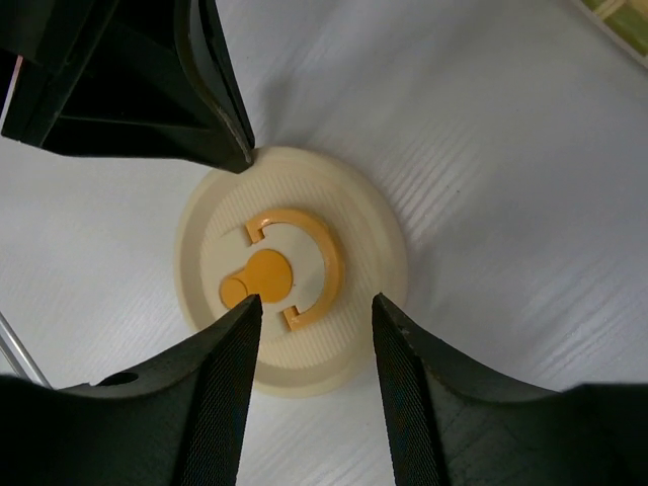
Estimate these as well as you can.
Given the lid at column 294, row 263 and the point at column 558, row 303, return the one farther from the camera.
lid at column 294, row 263

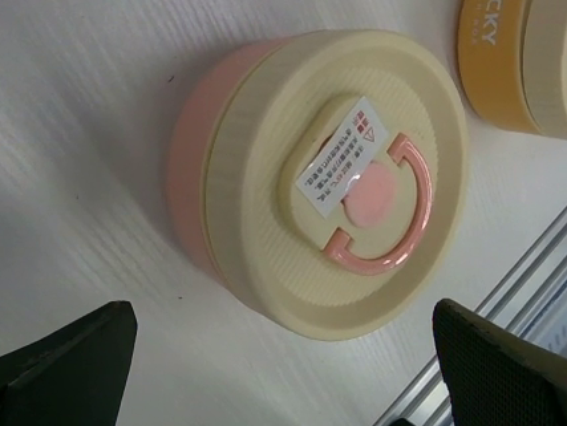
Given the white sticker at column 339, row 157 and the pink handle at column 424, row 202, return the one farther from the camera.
pink handle

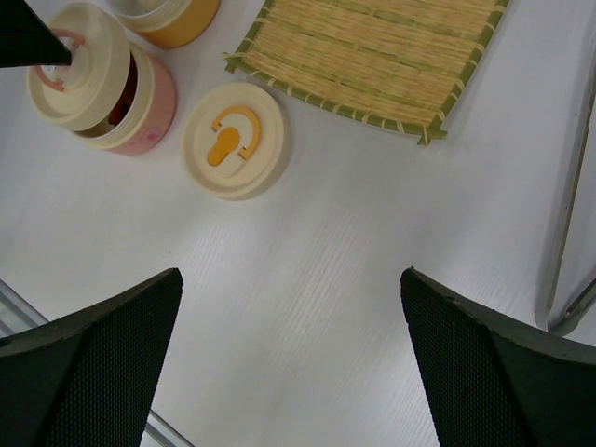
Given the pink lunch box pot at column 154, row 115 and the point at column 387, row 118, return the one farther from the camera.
pink lunch box pot at column 154, row 115

